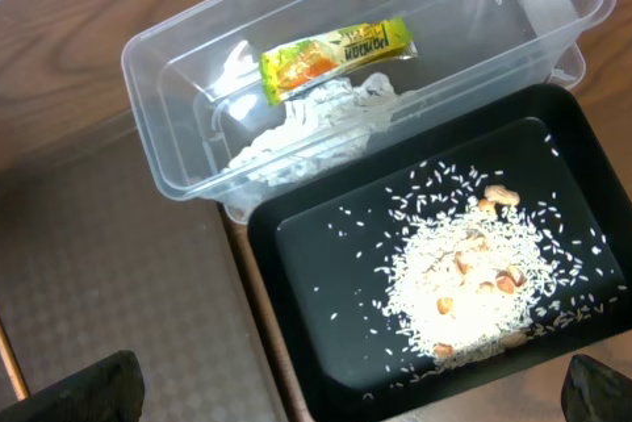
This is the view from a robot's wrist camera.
the black tray located at (524,137) width estimate: 0.275 metres
